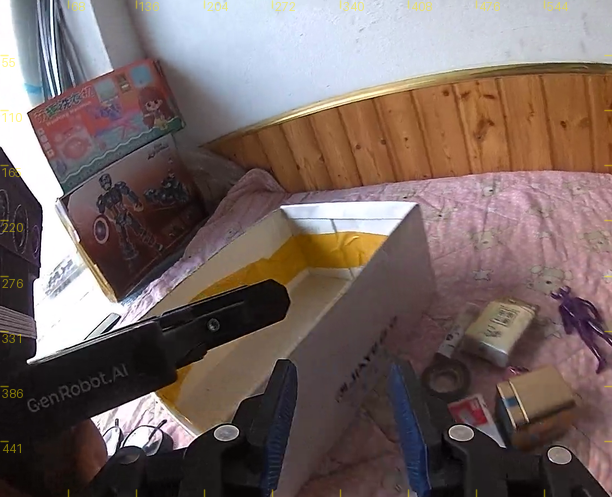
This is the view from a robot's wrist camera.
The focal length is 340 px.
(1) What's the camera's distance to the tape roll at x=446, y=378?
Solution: 10.8 inches.
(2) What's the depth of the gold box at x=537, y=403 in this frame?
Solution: 6.9 inches.
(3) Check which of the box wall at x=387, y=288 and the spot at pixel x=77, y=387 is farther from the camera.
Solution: The box wall at x=387, y=288.
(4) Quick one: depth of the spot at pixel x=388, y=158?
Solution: 29.3 inches.
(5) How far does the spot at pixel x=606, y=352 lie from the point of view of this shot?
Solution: 8.2 inches.
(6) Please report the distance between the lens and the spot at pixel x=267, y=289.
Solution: 5.3 inches.
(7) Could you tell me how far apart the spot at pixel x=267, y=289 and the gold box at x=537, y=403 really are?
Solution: 7.9 inches.
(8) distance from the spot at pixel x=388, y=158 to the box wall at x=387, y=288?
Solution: 20.7 inches.
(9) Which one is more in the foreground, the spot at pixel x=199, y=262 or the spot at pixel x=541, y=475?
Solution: The spot at pixel x=541, y=475.
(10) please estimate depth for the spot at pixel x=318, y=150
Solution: 33.0 inches.
